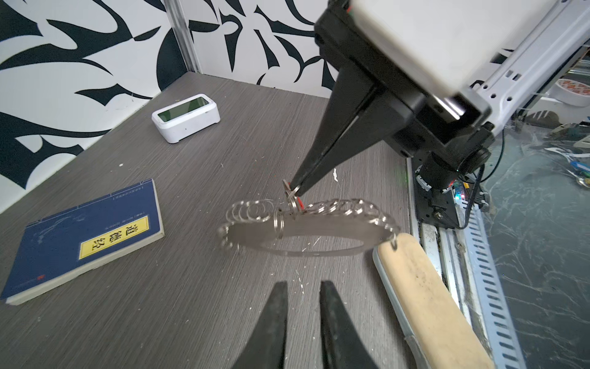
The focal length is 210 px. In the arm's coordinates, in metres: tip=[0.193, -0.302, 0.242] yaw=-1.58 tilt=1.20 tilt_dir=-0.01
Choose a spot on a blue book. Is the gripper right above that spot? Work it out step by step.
Blue book: at (70, 242)
Where the gripper would land: (299, 347)
Gap right in the image ≈ -0.355 m
Gap up in the image ≈ 0.121 m
Image right, in the arm's axes = (cos(yaw), sin(yaw)) = (cos(-1.58), sin(-1.58)) = (-0.009, -1.000)
Image up, in the arm's axes = (-sin(yaw), cos(yaw)) = (1.000, -0.009)
Move = gap right * image right + gap up * image up = -0.355 * (-0.009, -1.000) + 0.121 * (1.000, -0.009) = (0.124, 0.354) m
Target = tip + move = (0.193, -0.302) + (0.124, 0.354) = (0.317, 0.052) m
Length of the move = sqrt(0.124^2 + 0.354^2) = 0.375 m
Lined up (within 0.02 m)? 0.375 >= 0.02, so no
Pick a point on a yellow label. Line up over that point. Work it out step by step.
Yellow label: at (127, 231)
Where the gripper would land: (299, 347)
Gap right in the image ≈ -0.280 m
Gap up in the image ≈ 0.140 m
Image right, in the arm's axes = (cos(yaw), sin(yaw)) = (cos(-1.58), sin(-1.58)) = (-0.009, -1.000)
Image up, in the arm's axes = (-sin(yaw), cos(yaw)) = (1.000, -0.009)
Move = gap right * image right + gap up * image up = -0.280 * (-0.009, -1.000) + 0.140 * (1.000, -0.009) = (0.143, 0.279) m
Target = tip + move = (0.193, -0.302) + (0.143, 0.279) = (0.336, -0.023) m
Length of the move = sqrt(0.143^2 + 0.279^2) = 0.314 m
Lined up before moving (within 0.02 m)? 0.314 >= 0.02, so no
